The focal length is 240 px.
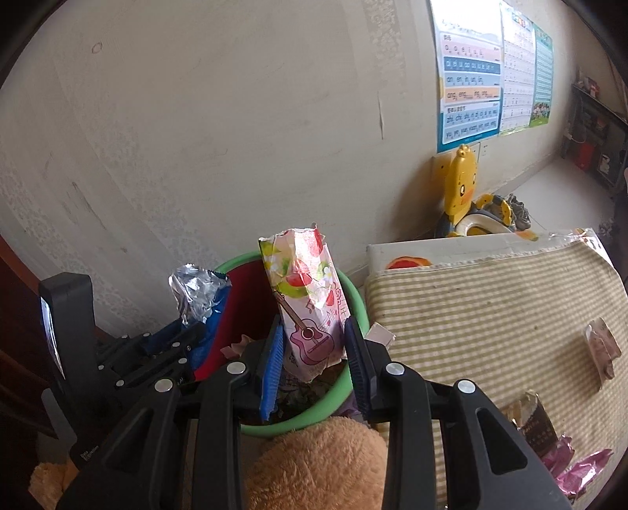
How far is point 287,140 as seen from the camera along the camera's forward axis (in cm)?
39.7

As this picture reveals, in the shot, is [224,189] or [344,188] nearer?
[224,189]

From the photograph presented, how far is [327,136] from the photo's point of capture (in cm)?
42.3

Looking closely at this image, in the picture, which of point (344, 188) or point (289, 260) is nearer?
point (289, 260)

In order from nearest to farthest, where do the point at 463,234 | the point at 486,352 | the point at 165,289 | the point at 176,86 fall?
the point at 486,352 → the point at 176,86 → the point at 165,289 → the point at 463,234

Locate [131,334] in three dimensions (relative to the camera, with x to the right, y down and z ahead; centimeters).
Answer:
(-52.9, 20.3, 52.9)

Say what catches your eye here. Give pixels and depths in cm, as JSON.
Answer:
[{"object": "striped cloth", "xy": [490, 306], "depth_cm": 24.5}, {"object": "brown plush toy", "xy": [322, 467], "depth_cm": 13.7}, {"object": "pink packet", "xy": [309, 306], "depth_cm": 11.3}]

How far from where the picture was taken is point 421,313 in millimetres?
267

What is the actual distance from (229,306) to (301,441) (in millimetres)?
254

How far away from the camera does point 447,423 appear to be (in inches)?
2.25

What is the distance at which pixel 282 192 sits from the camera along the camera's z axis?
0.47 meters

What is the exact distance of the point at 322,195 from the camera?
51.8 centimetres

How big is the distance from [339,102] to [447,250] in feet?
1.07

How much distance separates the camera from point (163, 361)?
0.14 metres

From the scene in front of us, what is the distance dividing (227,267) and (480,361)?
356 millimetres

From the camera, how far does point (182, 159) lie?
33.4cm

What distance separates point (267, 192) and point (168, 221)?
0.20 metres

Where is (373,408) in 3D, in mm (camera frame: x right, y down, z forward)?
(18, 45, 63)
